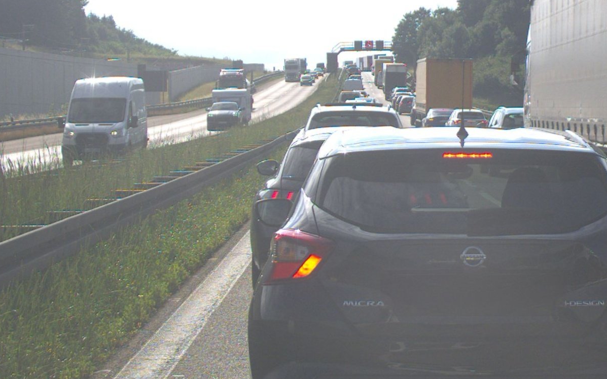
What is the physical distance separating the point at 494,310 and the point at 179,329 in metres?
6.16

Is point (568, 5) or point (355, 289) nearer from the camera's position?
point (355, 289)

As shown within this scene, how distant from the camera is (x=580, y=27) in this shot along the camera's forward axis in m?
28.6

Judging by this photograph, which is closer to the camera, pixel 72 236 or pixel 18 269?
pixel 18 269

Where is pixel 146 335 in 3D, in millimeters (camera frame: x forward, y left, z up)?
(12150, 1089, -1004)

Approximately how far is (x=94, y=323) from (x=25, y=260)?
26.4 inches

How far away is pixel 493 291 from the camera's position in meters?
6.54

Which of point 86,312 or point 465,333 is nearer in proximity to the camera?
point 465,333

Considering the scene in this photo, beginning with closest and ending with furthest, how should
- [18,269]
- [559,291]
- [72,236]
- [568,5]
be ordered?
1. [559,291]
2. [18,269]
3. [72,236]
4. [568,5]

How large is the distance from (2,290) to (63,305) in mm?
389

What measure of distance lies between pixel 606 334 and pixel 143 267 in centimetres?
813

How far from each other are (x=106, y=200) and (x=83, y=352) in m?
6.35

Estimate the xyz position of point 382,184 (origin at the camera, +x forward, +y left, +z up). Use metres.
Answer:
(6.63, -0.30, 0.02)

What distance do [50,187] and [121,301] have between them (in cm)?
261

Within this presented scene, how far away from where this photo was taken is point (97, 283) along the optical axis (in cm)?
1176

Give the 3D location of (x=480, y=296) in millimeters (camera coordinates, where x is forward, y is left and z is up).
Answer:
(6456, -660, -397)

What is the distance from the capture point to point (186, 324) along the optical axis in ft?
41.7

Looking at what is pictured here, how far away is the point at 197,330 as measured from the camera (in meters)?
12.4

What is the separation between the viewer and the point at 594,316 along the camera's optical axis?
21.1 ft

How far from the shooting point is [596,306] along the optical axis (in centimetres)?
646

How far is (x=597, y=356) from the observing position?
260 inches

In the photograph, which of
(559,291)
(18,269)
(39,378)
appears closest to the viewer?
(559,291)

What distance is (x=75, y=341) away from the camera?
34.4 feet
